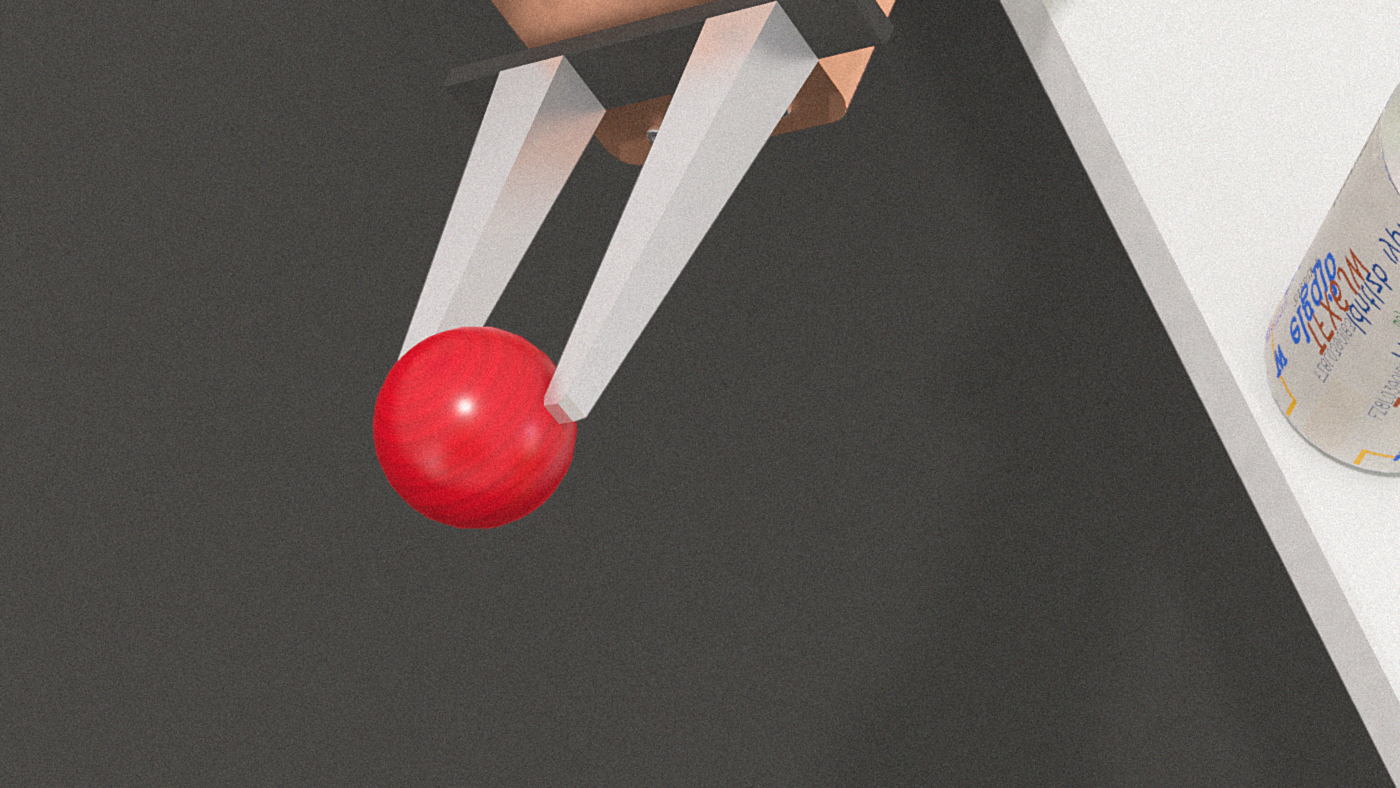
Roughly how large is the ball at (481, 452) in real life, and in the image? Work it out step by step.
Real size ~ 3.9 cm
Endpoints: (439, 333), (506, 523)
Apparent size = sqrt((506 - 439)**2 + (523 - 333)**2) = 201 px
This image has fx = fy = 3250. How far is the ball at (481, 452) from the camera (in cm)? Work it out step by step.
Depth = focal length * real size / apparent size = 3250 * 3.9 / 201 = 63.1 cm
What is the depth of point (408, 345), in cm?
66.6
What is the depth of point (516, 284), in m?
1.595
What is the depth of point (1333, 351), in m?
0.866
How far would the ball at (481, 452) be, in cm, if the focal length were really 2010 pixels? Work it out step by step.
Depth = focal length * real size / apparent size = 2010 * 3.9 / 201 = 39.0 cm
